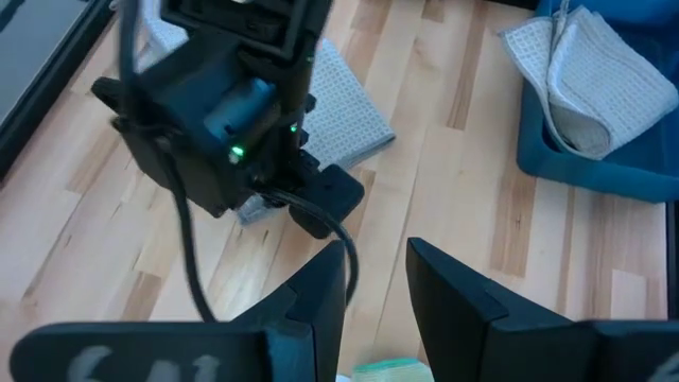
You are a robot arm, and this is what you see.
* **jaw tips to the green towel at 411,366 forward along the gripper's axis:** 13.9 centimetres.
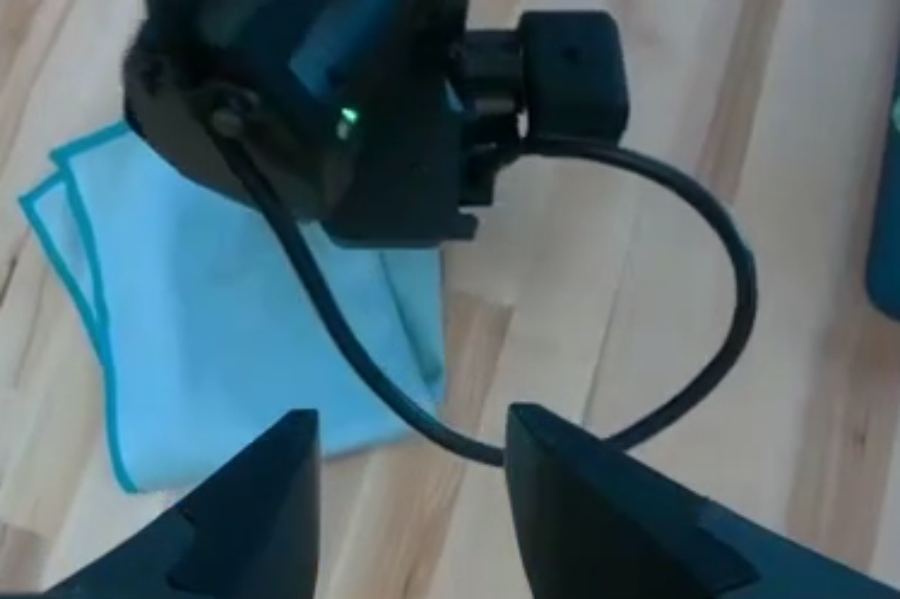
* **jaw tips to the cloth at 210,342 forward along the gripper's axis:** 26.4 centimetres.
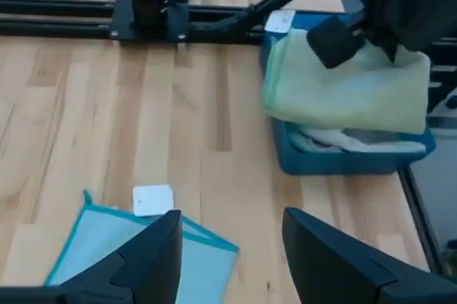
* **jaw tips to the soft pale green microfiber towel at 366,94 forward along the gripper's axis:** 28.6 centimetres.
